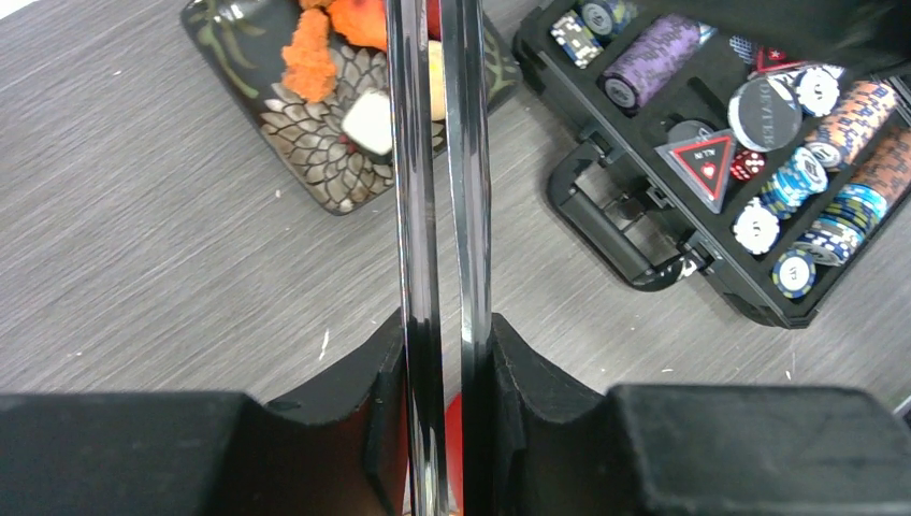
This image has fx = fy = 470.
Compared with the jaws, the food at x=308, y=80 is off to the left.
